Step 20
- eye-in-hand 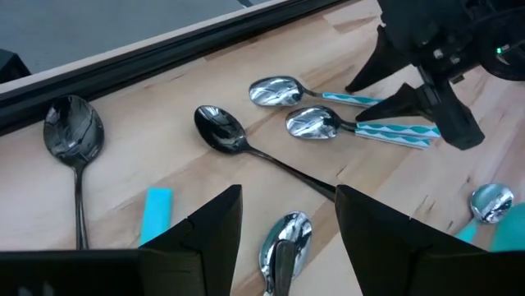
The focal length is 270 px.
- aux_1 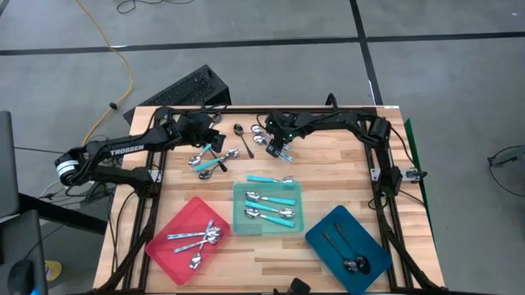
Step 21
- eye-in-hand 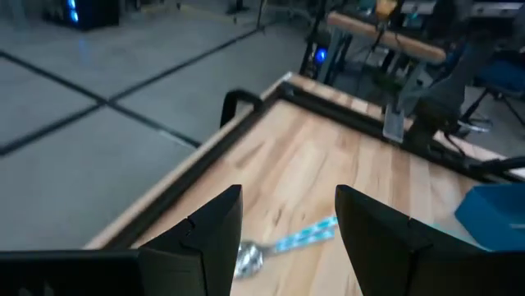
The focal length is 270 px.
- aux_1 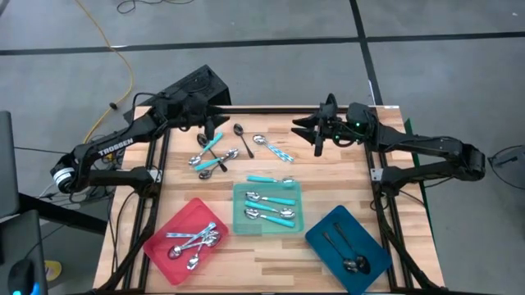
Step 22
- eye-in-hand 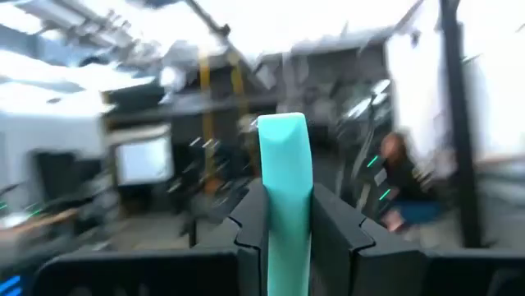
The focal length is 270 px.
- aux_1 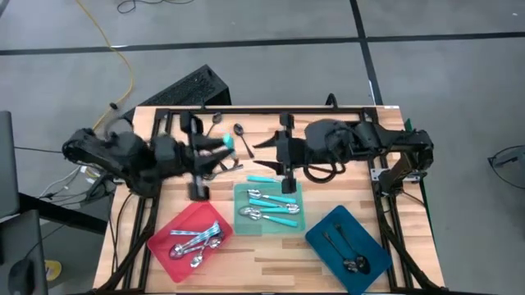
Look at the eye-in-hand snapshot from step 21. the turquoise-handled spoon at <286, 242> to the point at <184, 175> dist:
18.8 centimetres.
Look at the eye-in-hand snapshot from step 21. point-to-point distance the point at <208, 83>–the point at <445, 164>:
209.9 centimetres.
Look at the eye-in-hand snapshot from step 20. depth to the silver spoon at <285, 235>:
20.9 centimetres.
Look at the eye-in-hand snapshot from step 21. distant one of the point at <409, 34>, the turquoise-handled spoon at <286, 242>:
The point at <409, 34>.
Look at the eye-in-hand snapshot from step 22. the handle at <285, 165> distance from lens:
9.5 centimetres.
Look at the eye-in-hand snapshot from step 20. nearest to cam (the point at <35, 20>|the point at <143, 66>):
The point at <143, 66>.
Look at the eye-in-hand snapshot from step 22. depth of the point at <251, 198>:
9.1 centimetres.
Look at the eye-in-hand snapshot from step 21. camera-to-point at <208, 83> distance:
239.0 centimetres.
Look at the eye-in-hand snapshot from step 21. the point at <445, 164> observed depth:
62.6 centimetres.
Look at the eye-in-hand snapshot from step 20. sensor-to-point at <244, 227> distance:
22.0 centimetres.
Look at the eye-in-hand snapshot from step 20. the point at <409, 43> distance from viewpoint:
21.1 centimetres.
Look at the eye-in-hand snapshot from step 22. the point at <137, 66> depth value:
410.1 centimetres.
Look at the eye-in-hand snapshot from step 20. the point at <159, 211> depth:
19.4 centimetres.
